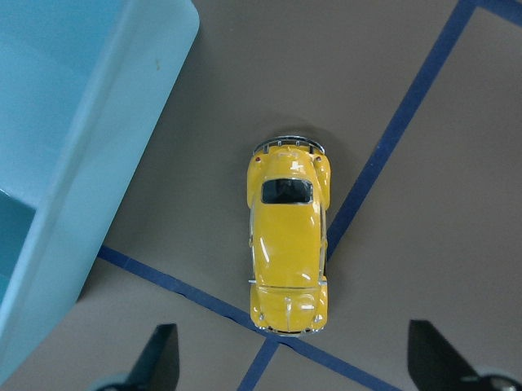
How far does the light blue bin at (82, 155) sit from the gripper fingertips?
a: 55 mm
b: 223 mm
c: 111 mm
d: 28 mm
c
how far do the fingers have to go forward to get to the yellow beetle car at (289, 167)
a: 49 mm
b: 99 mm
a
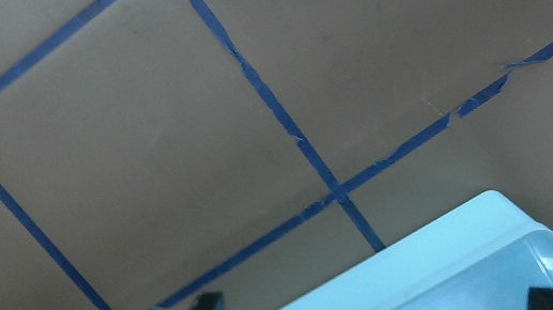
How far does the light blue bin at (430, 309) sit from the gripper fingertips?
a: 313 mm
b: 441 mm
a
